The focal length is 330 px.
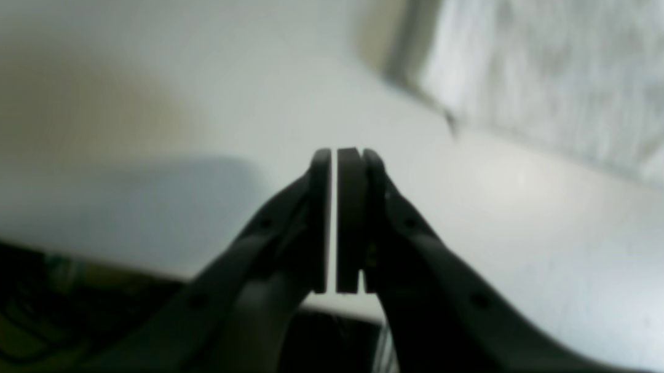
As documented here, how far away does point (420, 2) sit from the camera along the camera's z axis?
0.509ft

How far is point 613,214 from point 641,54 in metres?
0.09

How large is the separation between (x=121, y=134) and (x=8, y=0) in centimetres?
6.7

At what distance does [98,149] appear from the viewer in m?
0.14

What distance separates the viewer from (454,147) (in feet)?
0.52

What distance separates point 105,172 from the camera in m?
0.14

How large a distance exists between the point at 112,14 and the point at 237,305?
0.458ft

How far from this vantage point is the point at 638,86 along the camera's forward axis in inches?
6.88

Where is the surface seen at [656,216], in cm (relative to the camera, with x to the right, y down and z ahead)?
(18.0, 1.7, 17.7)

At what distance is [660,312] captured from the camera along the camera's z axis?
0.18 m

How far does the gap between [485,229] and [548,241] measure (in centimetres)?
3.7

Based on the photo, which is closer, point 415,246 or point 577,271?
point 415,246

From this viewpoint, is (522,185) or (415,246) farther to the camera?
(522,185)

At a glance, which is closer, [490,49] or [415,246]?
[415,246]

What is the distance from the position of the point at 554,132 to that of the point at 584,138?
1.9 cm

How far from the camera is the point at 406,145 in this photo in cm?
15.5

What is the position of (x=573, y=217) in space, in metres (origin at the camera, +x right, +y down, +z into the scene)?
(0.126, 0.016, 0.169)

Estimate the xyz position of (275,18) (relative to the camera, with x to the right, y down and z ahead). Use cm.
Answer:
(-2.5, -7.3, 14.7)

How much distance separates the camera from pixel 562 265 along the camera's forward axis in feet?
0.55

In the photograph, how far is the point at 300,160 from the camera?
0.15 metres

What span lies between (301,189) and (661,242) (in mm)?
211
